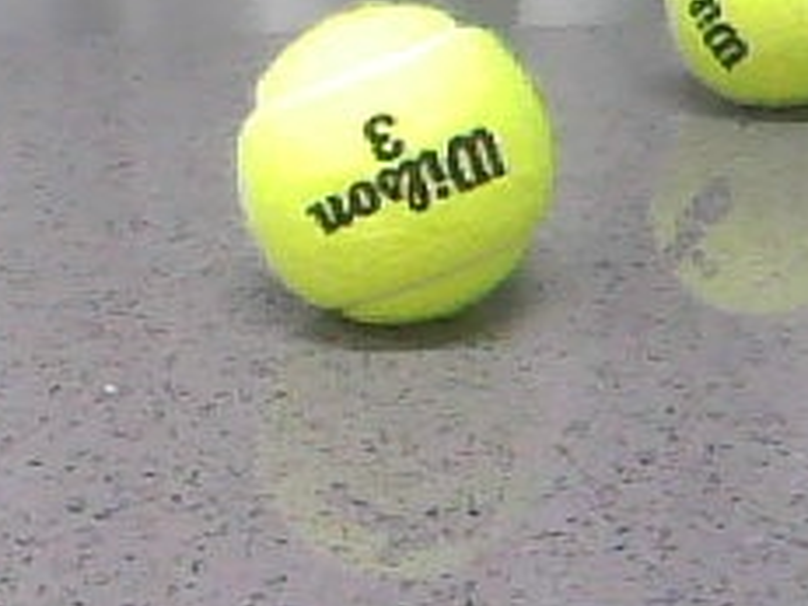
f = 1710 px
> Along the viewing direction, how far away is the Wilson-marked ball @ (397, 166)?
0.342m.
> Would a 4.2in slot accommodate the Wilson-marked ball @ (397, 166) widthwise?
Yes.
